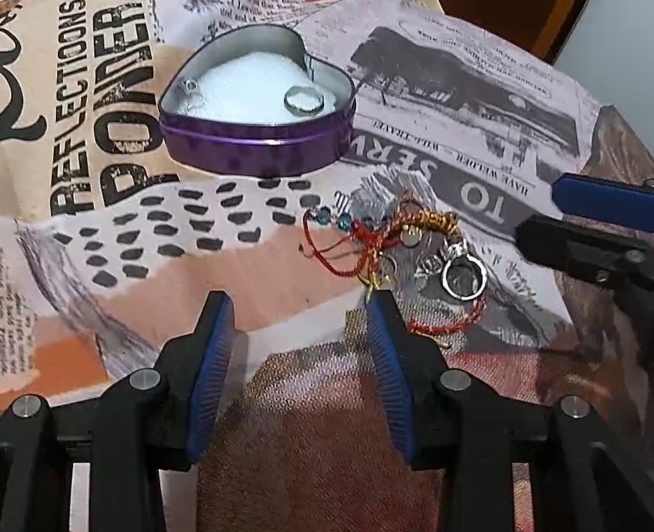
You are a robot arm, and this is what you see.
For this image, determine the depth of the printed cloth located at [34, 237]. Give it in centimetres. Just the number.
=> 15.4
Can you tell if the purple heart-shaped tin located at [261, 150] is closer to the camera than pixel [54, 470]? Reply YES or NO.
=> NO
How far into the scene is pixel [476, 217], counting from the camera? Give it in centimetres. Just the number.
=> 19.8
From the camera, how far is pixel [631, 339]? Give it in centimetres. Just the number.
=> 16.5
Is pixel [304, 354] or pixel [423, 16] the nearer one?
=> pixel [304, 354]
